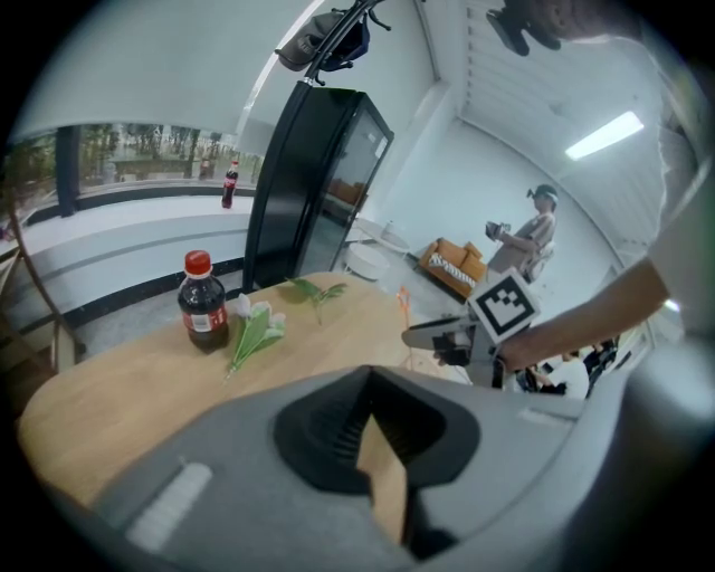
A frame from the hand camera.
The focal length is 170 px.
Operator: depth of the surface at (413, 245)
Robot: 2961 mm
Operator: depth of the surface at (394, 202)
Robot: 2329 mm
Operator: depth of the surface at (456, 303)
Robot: 2311 mm
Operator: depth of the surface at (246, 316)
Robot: 253 mm
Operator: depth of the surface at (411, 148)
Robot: 1715 mm
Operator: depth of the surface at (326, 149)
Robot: 507 mm
